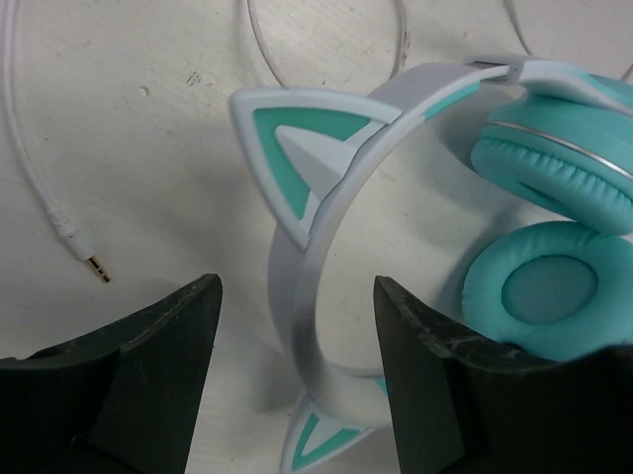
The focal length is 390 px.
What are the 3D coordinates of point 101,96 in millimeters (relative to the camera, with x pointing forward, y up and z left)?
(149, 56, 80)

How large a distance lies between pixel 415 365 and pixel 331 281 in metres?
0.119

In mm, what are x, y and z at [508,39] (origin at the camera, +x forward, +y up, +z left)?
(208, 109, -108)

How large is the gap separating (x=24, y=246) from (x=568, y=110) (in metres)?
0.228

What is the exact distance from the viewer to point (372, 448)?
0.802 feet

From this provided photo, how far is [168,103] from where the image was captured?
0.158 meters

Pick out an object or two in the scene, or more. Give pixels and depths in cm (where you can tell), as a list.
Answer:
- thin white cable (30, 168)
- whitish headband (302, 296): 12.3 cm

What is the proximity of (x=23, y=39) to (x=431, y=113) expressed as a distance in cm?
14.4

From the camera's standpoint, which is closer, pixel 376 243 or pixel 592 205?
pixel 592 205

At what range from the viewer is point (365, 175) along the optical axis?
115 millimetres

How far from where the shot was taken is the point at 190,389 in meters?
0.115

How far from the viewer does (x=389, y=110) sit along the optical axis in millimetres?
112

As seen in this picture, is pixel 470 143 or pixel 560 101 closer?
pixel 560 101

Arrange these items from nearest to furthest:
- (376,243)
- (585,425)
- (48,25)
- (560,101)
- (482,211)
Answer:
(585,425)
(48,25)
(560,101)
(376,243)
(482,211)

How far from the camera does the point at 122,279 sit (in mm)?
167

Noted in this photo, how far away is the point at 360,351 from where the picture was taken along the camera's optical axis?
223 mm

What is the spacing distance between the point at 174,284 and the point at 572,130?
0.183 m

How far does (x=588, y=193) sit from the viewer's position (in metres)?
0.164
